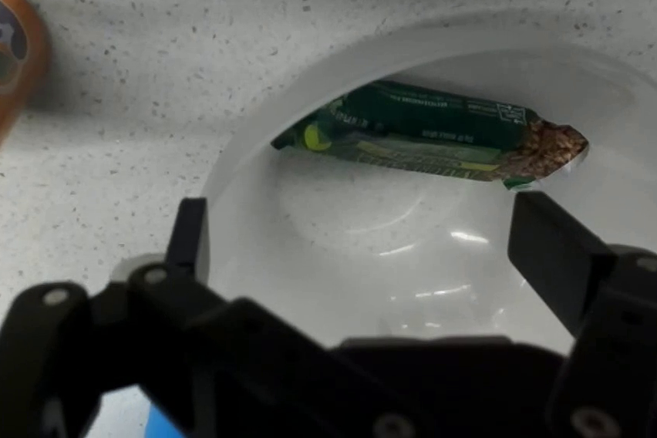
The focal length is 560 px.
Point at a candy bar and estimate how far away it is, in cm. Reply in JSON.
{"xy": [419, 129], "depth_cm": 23.1}
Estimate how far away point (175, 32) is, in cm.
24.3
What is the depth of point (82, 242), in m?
0.29
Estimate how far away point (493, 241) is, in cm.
30.4
